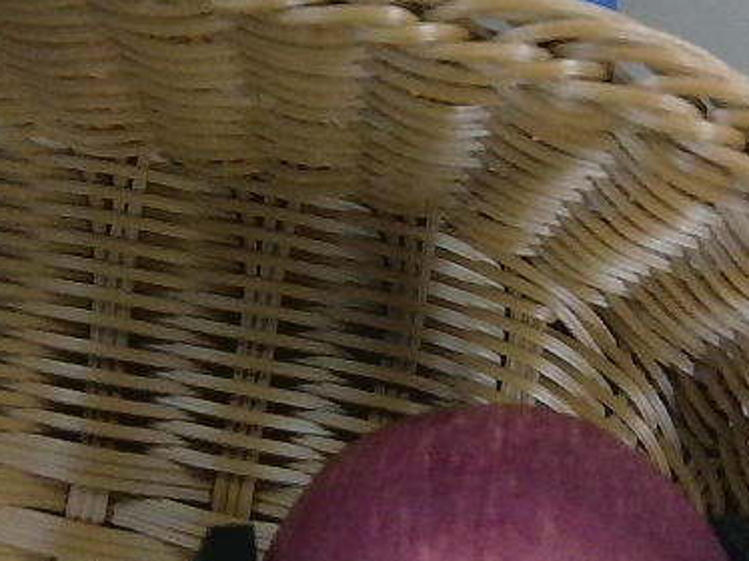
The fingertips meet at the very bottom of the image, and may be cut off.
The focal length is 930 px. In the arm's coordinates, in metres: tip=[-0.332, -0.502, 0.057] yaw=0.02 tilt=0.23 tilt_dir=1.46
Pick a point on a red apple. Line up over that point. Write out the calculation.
Red apple: at (483, 553)
Where the gripper would land: (479, 557)
Offset right in the picture ≈ -0.004 m
Offset up in the picture ≈ 0.010 m
Picture right, in the arm's axes = (cos(yaw), sin(yaw)) = (cos(0.02), sin(0.02)) = (1.000, 0.020)
Picture up, in the arm's axes = (-sin(yaw), cos(yaw)) = (-0.020, 1.000)
Move = offset right · picture right + offset up · picture up = -0.004 · (1.000, 0.020) + 0.010 · (-0.020, 1.000) = (-0.004, 0.010) m
New position = tip + move = (-0.332, -0.502) + (-0.004, 0.010) = (-0.336, -0.492) m
Length of the move = √((-0.004)² + 0.010²) = 0.011 m
Lined up already (within 0.02 m)? 0.011 < 0.02, so yes
